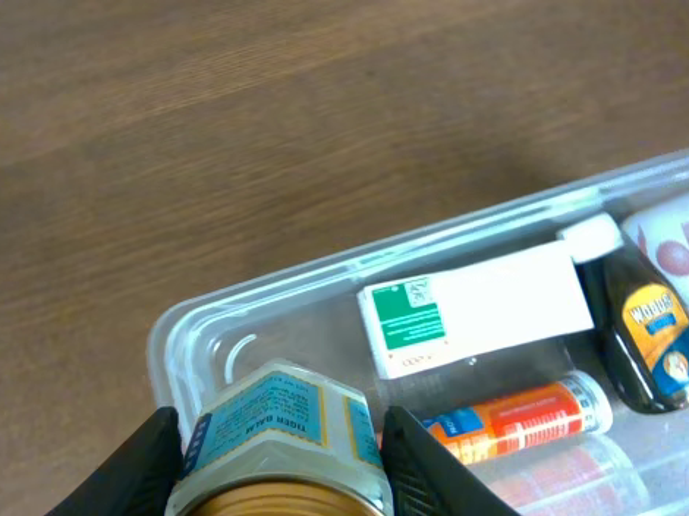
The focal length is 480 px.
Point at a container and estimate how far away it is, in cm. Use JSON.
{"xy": [283, 315], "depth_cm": 28.7}
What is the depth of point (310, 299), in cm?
28.9
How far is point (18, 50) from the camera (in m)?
0.32
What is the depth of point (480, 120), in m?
0.32
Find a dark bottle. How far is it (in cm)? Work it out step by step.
Pixel: (658, 361)
Opposite edges: (587, 220), (681, 408)
Apparent size = √((681 - 587)² + (408 - 220)²) = 210 px
Physical size ≈ 11.2 cm
Depth = focal length · physical size / apparent size = 480 · 11.2 / 210 = 25.6 cm
